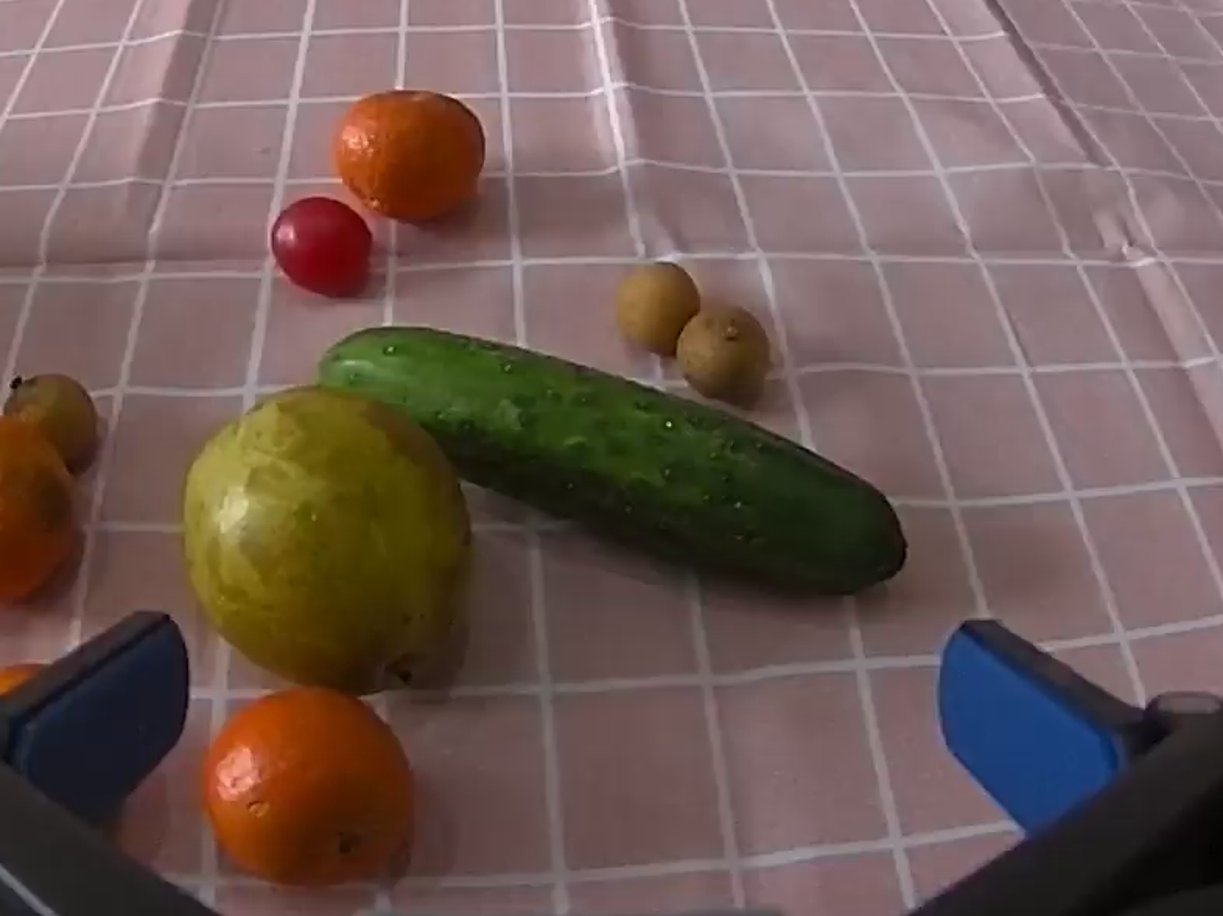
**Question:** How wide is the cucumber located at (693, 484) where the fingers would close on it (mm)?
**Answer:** I'd say 36 millimetres.

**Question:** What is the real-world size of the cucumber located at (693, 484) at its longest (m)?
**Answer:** I'd say 0.15 metres.

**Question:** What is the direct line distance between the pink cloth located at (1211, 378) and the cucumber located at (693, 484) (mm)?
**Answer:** roughly 198 millimetres

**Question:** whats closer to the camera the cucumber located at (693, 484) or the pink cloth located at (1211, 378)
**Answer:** The cucumber is closest.

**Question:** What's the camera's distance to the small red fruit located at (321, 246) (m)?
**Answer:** Maybe 0.34 metres.

